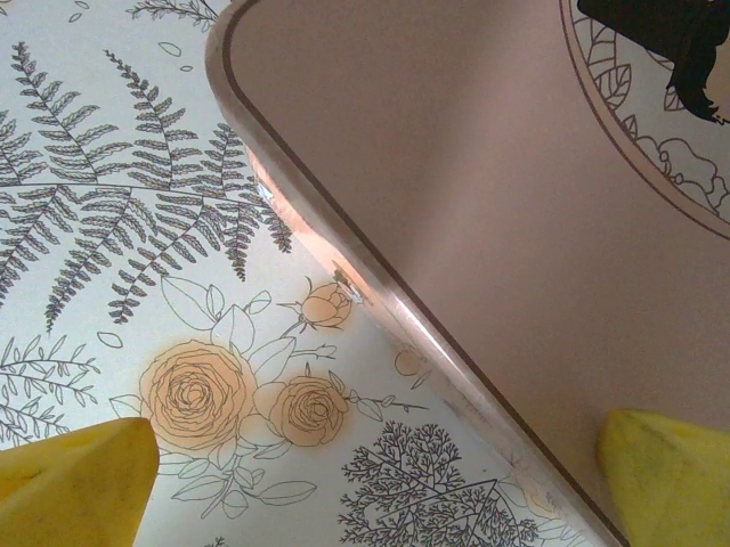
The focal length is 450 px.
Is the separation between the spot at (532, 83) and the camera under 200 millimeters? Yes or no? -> Yes
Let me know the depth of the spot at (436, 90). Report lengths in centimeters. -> Roughly 11.1 centimeters
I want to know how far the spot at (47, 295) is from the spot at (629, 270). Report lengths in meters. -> Roughly 0.185 meters
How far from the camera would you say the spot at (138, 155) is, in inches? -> Roughly 6.4 inches
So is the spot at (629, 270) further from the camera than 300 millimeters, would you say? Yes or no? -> No
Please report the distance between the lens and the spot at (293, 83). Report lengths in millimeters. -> Roughly 96 millimeters
